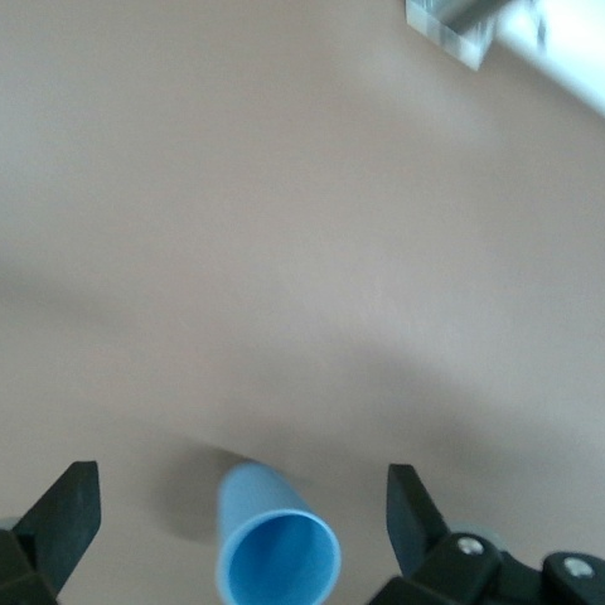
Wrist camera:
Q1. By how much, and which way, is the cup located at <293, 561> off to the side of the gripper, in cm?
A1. It's 2.5 centimetres to the right.

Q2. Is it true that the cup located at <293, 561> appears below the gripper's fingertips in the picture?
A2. Yes.

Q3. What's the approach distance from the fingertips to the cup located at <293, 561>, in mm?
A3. 193 millimetres in the pointing direction.

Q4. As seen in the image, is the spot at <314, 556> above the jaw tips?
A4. No.

